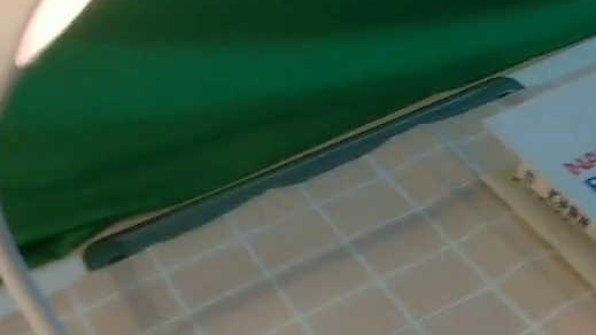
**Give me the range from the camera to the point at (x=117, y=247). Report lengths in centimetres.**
The depth is 62.4 cm.

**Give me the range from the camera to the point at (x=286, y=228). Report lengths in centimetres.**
The depth is 60.6 cm.

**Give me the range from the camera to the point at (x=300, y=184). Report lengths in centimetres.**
The depth is 63.7 cm.

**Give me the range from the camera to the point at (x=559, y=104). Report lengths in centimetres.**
The depth is 53.8 cm.

